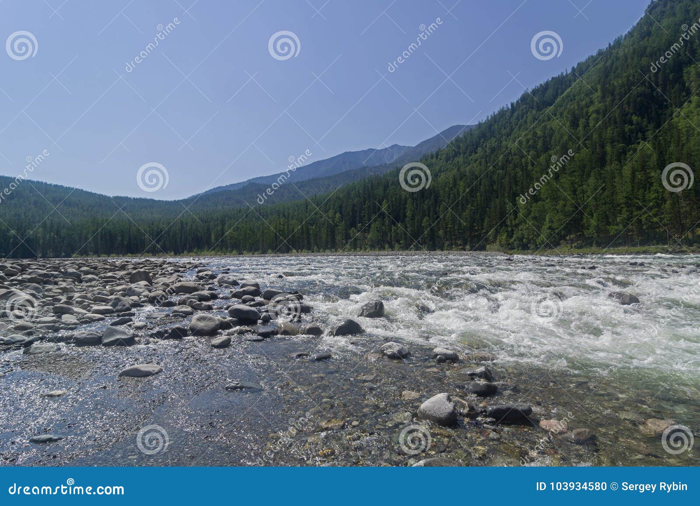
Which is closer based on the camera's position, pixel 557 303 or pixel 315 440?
pixel 315 440

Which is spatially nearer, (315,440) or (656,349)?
(315,440)

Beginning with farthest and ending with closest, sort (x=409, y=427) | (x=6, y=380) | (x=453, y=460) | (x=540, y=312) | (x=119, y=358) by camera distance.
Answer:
(x=540, y=312) → (x=119, y=358) → (x=6, y=380) → (x=409, y=427) → (x=453, y=460)

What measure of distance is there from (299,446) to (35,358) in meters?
7.01

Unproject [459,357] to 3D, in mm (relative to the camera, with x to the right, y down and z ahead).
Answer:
(2438, 2336, 7250)

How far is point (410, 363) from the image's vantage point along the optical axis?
6.96 metres

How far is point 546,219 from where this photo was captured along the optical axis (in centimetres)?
6562

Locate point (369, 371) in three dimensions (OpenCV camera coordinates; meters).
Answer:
(0.40, 2.41, 6.59)

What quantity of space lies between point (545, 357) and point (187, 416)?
7.14m

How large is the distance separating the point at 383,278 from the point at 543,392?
1549 cm

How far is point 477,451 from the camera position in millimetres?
4008

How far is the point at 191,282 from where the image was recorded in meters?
17.1

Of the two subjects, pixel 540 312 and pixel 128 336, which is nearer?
pixel 128 336

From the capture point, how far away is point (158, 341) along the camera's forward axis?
8422 millimetres

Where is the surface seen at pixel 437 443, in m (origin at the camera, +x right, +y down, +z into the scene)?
(1.13, 2.44, 4.17)

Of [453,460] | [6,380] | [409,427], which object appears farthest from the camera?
[6,380]

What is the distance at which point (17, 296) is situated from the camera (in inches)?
538

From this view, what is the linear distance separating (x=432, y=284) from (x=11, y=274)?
29.1 meters

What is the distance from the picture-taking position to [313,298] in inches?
571

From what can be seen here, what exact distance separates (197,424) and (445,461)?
11.2ft

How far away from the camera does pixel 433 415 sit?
4.73 meters

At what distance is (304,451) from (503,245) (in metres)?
76.6

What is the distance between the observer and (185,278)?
22.6m
